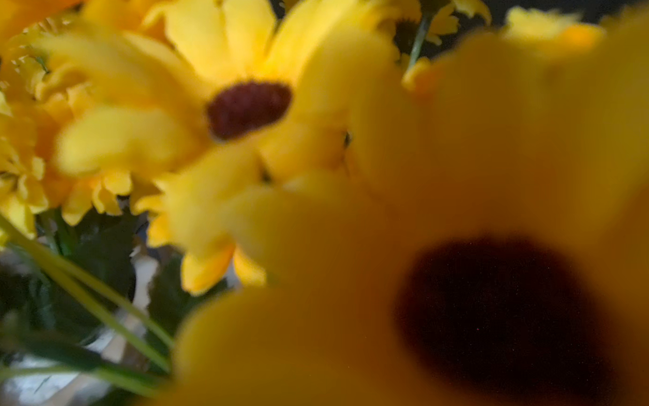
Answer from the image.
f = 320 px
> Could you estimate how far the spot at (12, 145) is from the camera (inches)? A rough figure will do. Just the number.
3
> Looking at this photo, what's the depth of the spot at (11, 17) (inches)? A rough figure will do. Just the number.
4
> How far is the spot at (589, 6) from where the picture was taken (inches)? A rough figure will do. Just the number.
11
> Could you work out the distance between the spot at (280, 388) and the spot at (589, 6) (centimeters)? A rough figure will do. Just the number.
38
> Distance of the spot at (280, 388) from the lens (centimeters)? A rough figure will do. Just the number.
4
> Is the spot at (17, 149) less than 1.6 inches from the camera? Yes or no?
No.
